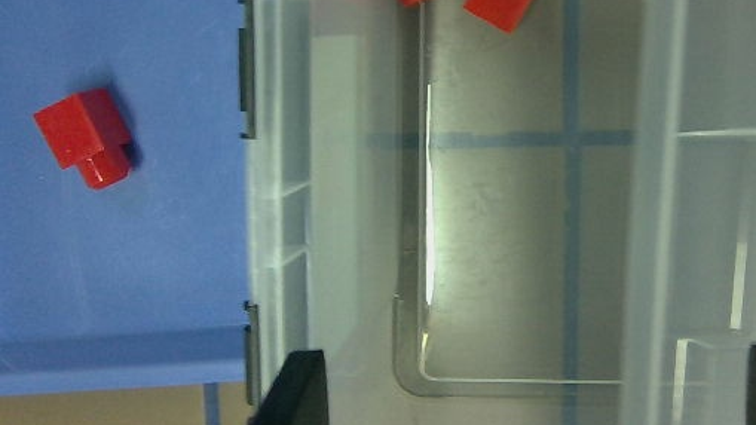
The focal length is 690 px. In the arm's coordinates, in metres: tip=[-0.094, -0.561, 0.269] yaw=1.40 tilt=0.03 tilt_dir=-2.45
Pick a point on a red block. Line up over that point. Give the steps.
Red block: pixel (83, 130)
Spot straight below the gripper: (511, 165)
Gap right in the image ≈ -0.252 m
Gap up in the image ≈ 0.029 m
Image right, in the arm's axes = (cos(yaw), sin(yaw)) = (cos(1.40), sin(1.40)) = (0.170, 0.985)
Image up, in the arm's axes = (-sin(yaw), cos(yaw)) = (-0.985, 0.170)
Move = gap right × image right + gap up × image up = -0.252 × (0.170, 0.985) + 0.029 × (-0.985, 0.170) = (-0.071, -0.243) m
Goal = tip + move = (-0.094, -0.561) + (-0.071, -0.243) = (-0.165, -0.804) m
Distance to move = √((-0.071)² + (-0.243)²) = 0.253 m
Already lined up (within 0.02 m)? 0.253 ≥ 0.02, so no
